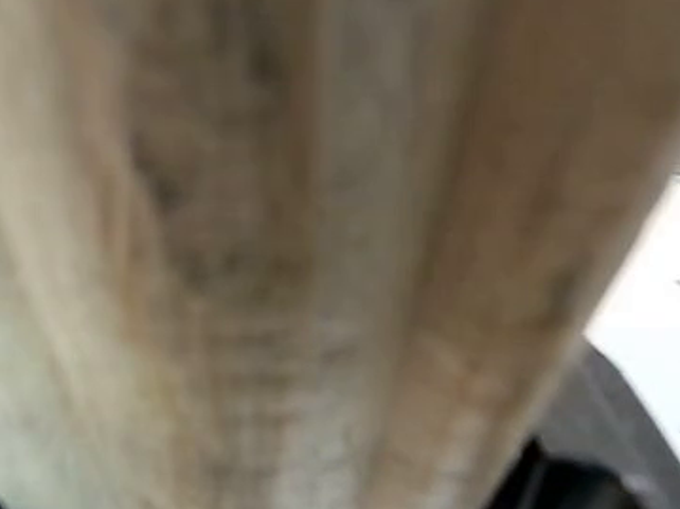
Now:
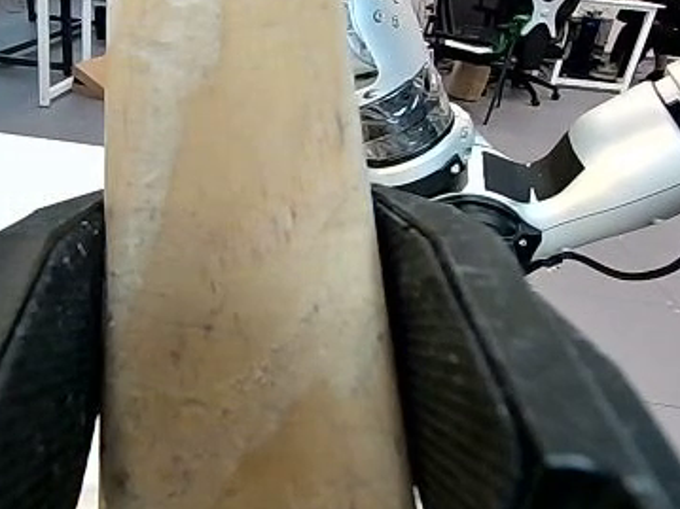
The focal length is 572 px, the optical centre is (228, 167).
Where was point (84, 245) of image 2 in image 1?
on the gripper
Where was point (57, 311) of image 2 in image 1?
on the gripper
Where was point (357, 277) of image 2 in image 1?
moved
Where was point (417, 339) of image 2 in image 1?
on the gripper
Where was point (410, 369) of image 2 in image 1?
on the gripper
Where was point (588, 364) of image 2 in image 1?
on the gripper
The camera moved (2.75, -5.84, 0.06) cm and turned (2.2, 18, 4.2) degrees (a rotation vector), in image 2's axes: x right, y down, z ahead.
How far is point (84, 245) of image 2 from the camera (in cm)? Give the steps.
Match in image 1: it moves with the camera, so can't triangulate
Estimated depth ≈ 7.4 cm
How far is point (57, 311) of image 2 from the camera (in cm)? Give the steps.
Match in image 1: it moves with the camera, so can't triangulate
Estimated depth ≈ 6.6 cm
